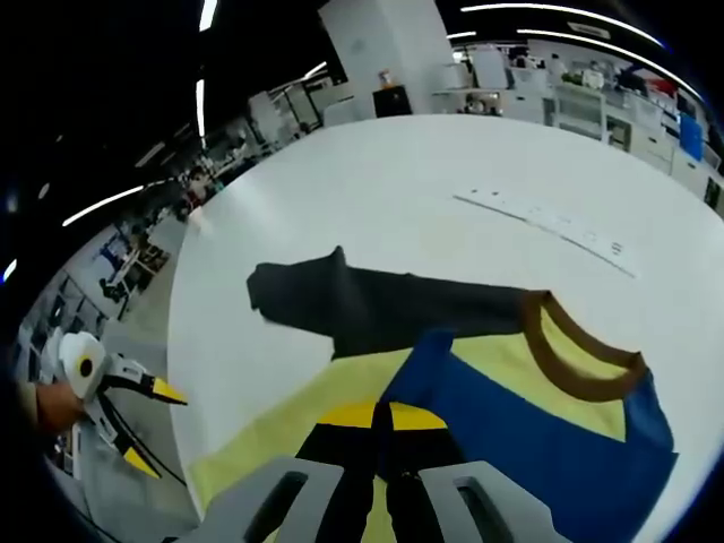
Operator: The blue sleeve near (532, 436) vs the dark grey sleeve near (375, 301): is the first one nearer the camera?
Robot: Yep.
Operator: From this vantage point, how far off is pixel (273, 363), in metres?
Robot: That's 0.242 metres.
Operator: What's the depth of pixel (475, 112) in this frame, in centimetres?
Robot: Estimated at 184.1 centimetres.
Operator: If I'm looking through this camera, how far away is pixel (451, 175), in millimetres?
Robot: Close to 382 millimetres.
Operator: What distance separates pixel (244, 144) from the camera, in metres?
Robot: Its depth is about 4.114 metres.
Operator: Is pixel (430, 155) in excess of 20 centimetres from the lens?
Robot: Yep.
